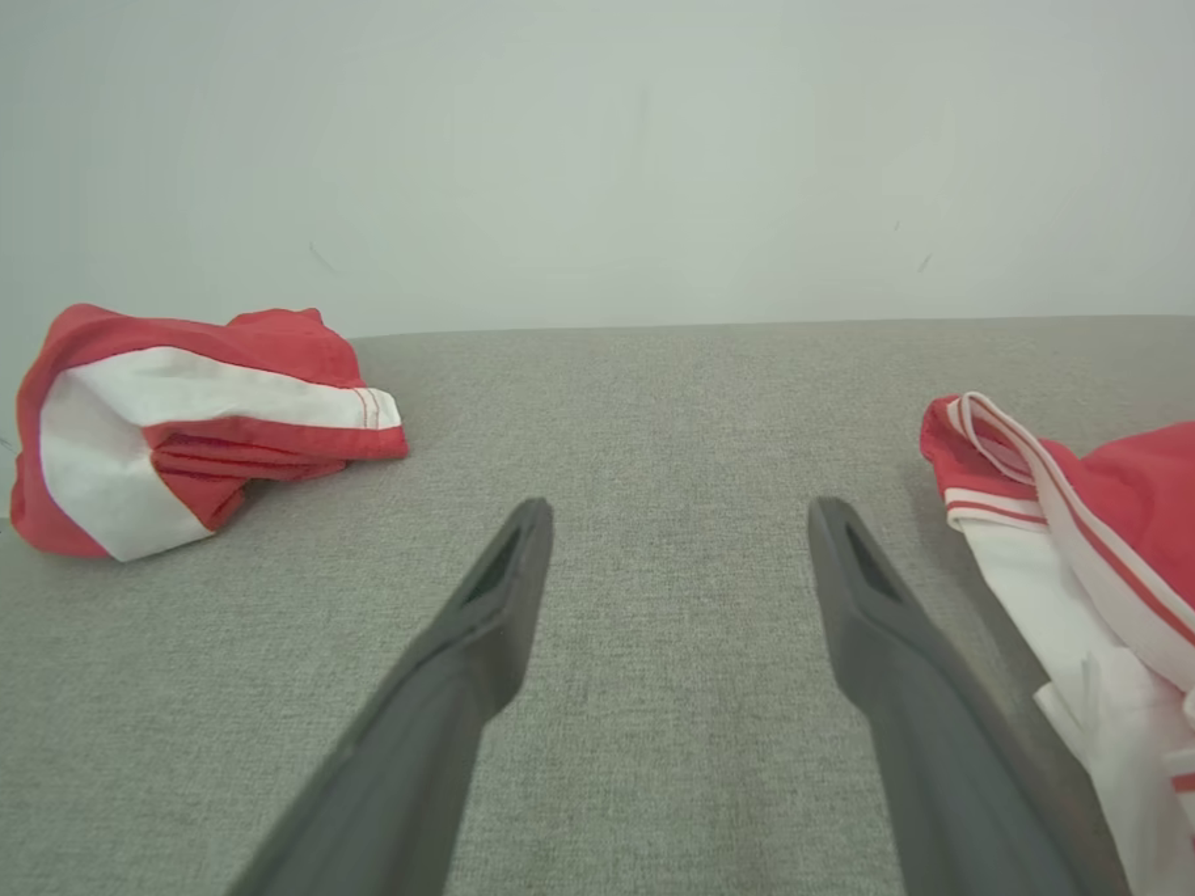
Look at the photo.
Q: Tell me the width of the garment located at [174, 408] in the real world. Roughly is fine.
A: Approximately 9 centimetres.
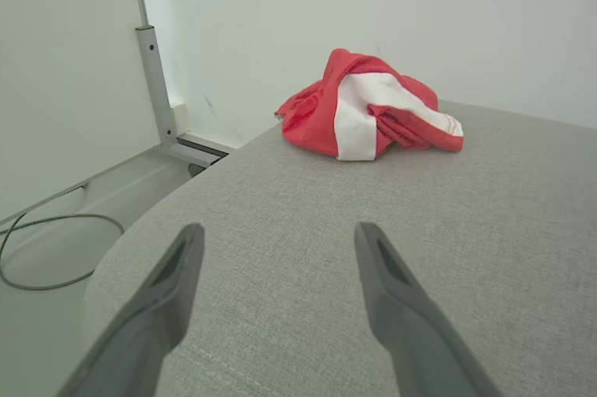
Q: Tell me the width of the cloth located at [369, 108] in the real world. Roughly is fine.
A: Approximately 9 centimetres.
